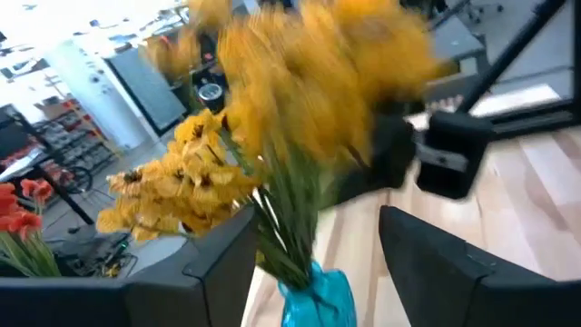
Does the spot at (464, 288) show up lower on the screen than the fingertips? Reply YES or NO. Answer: YES
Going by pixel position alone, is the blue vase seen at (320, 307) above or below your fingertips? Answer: below
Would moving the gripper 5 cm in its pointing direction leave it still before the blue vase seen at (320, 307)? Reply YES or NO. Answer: YES
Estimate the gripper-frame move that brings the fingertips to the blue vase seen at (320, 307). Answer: right: 1.5 cm / down: 16.5 cm / forward: 11.9 cm
